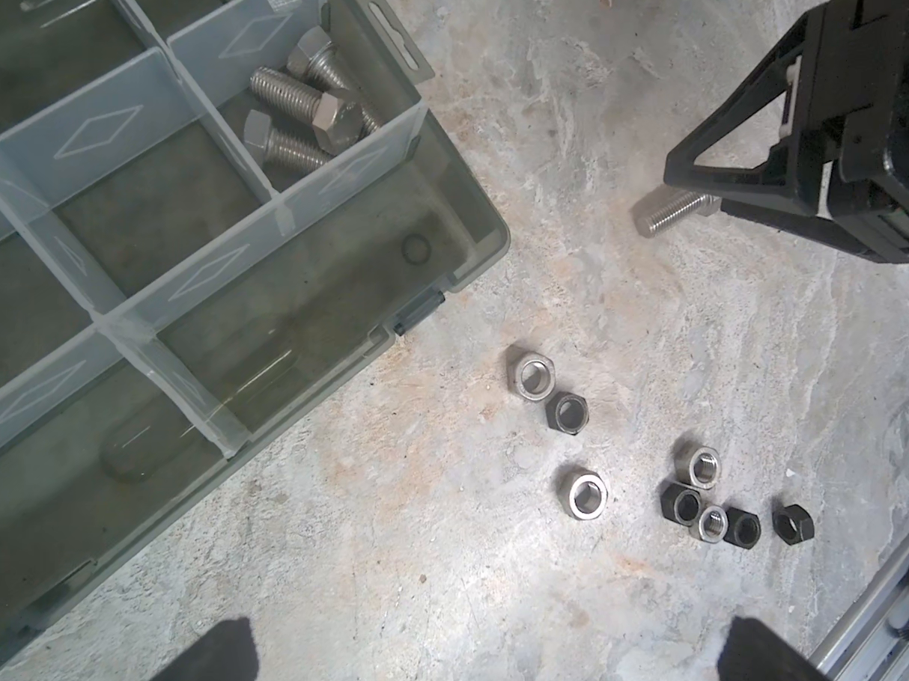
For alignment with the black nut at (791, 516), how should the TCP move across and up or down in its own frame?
Go 19.6 cm right and 14.3 cm down.
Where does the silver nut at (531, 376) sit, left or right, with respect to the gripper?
Right, I think.
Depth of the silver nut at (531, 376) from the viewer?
Depth: 28.3 cm.
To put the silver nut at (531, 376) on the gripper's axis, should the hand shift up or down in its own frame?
You'd move down.
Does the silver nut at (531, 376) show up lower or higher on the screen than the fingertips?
In the picture, the silver nut at (531, 376) appears higher than the fingertips.
